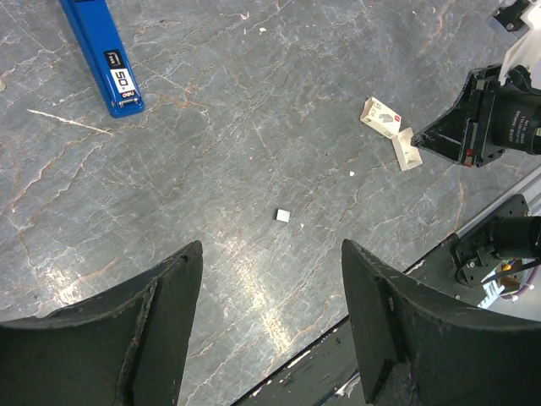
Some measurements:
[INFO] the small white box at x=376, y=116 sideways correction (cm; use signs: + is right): 13.4
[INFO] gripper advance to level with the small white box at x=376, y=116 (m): 0.281
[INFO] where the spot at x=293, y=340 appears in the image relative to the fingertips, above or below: below
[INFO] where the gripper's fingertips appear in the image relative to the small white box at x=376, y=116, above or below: below
